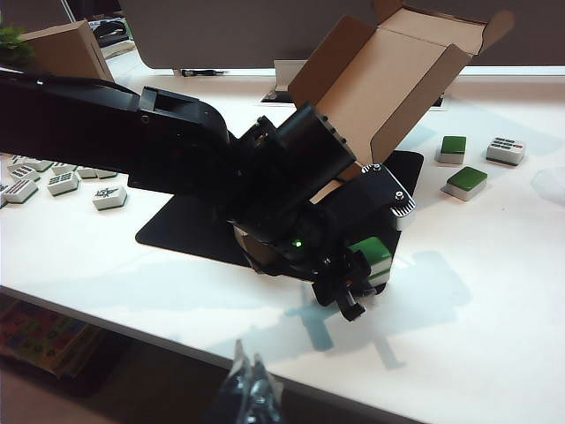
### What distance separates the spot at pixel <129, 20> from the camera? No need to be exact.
~103 cm

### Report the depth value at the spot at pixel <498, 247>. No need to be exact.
~47 cm

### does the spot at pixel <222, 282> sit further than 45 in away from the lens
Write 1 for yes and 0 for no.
0

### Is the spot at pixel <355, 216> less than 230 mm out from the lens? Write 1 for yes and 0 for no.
0

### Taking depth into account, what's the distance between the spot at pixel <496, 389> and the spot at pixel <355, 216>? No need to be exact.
~19 cm

